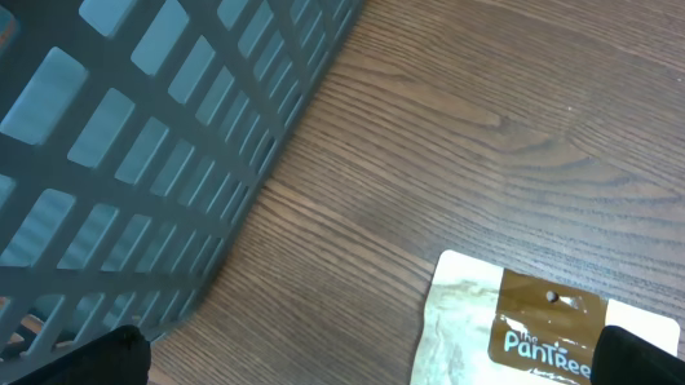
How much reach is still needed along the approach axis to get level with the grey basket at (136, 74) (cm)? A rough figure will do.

7 cm or so.

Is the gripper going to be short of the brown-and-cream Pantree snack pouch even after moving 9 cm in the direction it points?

Yep.

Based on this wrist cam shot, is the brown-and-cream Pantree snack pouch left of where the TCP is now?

Nope.

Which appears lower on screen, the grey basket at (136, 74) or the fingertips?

The fingertips are lower in the camera image.

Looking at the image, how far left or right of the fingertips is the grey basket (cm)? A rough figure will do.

About 8 cm left.

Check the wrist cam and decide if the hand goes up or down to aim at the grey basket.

Up, in the image.

